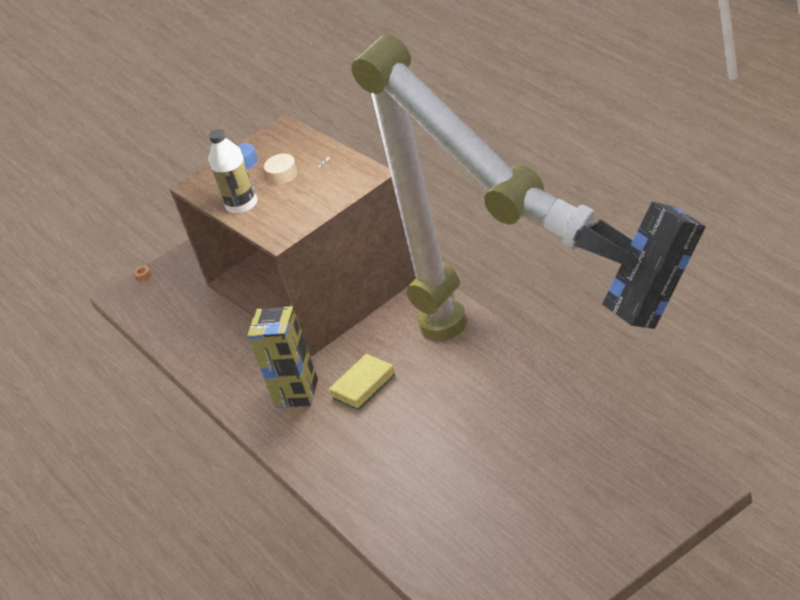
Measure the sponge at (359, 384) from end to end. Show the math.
Real size ≈ 11.2 cm
Edges: (341, 402), (383, 362)
Apparent size = √((383 − 341)² + (402 − 362)²) = 58 px
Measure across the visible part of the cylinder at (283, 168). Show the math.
Real size ≈ 6.0 cm
Edges: (266, 174), (295, 164)
Apparent size = √((295 − 266)² + (174 − 164)²) = 31 px
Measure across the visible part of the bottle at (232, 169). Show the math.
Real size ≈ 6.1 cm
Edges: (214, 176), (244, 165)
Apparent size = √((244 − 214)² + (176 − 165)²) = 32 px
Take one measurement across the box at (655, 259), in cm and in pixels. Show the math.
Real size ≈ 20.2 cm
Edges: (625, 321), (680, 210)
Apparent size = √((680 − 625)² + (321 − 210)²) = 124 px
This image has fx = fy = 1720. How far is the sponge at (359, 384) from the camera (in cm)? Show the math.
Depth = focal length × real size ÷ apparent size = 1720 × 11.2 ÷ 58 = 332.1 cm
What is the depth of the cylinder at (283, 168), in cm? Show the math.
Depth = focal length × real size ÷ apparent size = 1720 × 6.0 ÷ 31 = 332.9 cm
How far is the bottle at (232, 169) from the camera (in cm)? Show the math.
Depth = focal length × real size ÷ apparent size = 1720 × 6.1 ÷ 32 = 327.9 cm
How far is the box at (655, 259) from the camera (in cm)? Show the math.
Depth = focal length × real size ÷ apparent size = 1720 × 20.2 ÷ 124 = 280.2 cm
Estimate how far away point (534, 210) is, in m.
2.859
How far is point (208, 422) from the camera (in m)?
4.461
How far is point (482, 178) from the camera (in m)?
2.883
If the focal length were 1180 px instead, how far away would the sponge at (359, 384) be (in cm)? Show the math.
Depth = focal length × real size ÷ apparent size = 1180 × 11.2 ÷ 58 = 227.9 cm
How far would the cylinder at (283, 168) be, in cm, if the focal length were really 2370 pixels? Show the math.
Depth = focal length × real size ÷ apparent size = 2370 × 6.0 ÷ 31 = 458.7 cm
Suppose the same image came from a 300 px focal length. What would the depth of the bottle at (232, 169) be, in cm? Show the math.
Depth = focal length × real size ÷ apparent size = 300 × 6.1 ÷ 32 = 57.2 cm
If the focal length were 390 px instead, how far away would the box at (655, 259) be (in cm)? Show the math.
Depth = focal length × real size ÷ apparent size = 390 × 20.2 ÷ 124 = 63.5 cm
